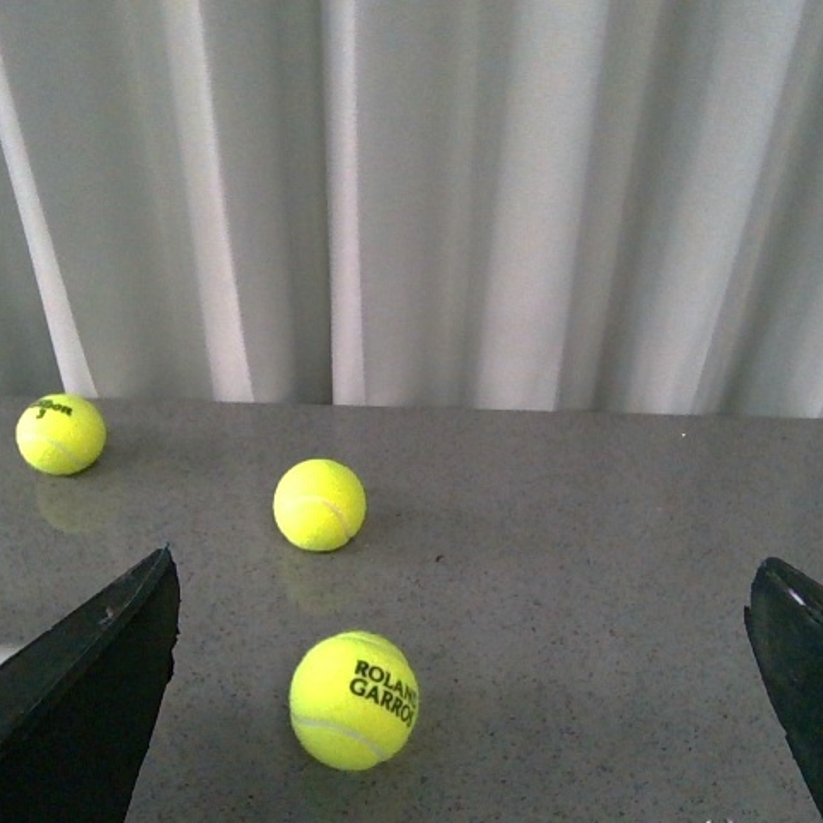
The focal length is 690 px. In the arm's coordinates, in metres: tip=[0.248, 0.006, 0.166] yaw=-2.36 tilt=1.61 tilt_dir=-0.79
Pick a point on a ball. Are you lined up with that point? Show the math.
Ball: pixel (355, 686)
Where the gripper would land if lowered vertically: below the picture
Error right in the picture ≈ -0.033 m
Error up in the picture ≈ 0.155 m
Picture right, in the arm's axes = (cos(yaw), sin(yaw)) = (cos(-2.36), sin(-2.36)) = (-0.710, -0.704)
Picture up, in the arm's axes = (-sin(yaw), cos(yaw)) = (0.704, -0.710)
Move = error right * picture right + error up * picture up = -0.033 * (-0.710, -0.704) + 0.155 * (0.704, -0.710) = (0.133, -0.087) m
New position = tip + move = (0.248, 0.006) + (0.133, -0.087) = (0.381, -0.081) m
Distance to move = sqrt(0.133^2 + (-0.087)^2) = 0.159 m
Lined up (within 0.02 m)? 0.159 >= 0.02, so no
